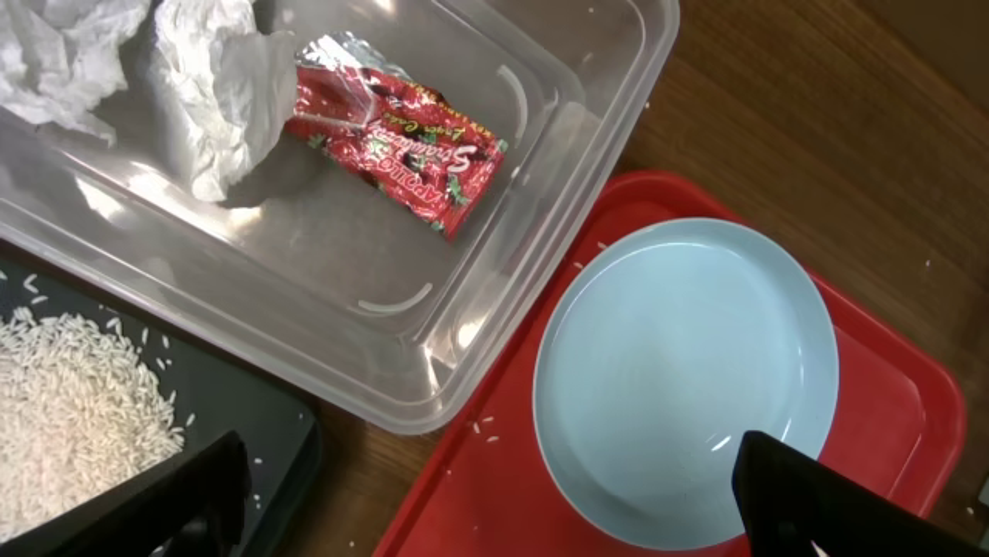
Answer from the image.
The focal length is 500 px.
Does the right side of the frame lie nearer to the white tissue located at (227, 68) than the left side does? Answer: no
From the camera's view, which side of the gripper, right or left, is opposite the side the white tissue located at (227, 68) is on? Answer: right
